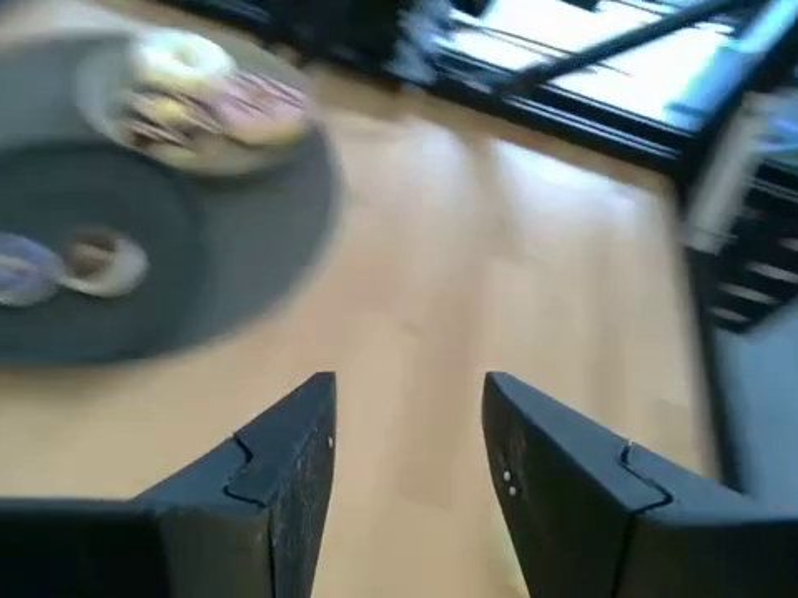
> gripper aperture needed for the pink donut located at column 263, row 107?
about 80 mm
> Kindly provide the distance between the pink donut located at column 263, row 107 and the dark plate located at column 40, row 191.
about 196 mm
